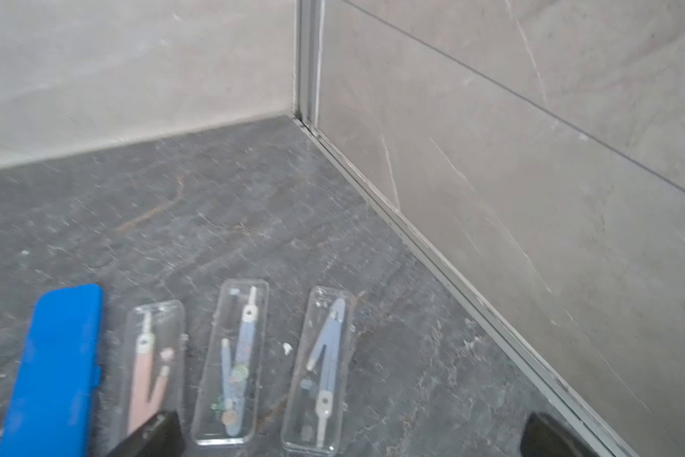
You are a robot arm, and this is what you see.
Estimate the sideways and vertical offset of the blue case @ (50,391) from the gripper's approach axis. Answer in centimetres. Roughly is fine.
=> left: 23 and down: 13
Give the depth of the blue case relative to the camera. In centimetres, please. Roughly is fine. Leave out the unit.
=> 26
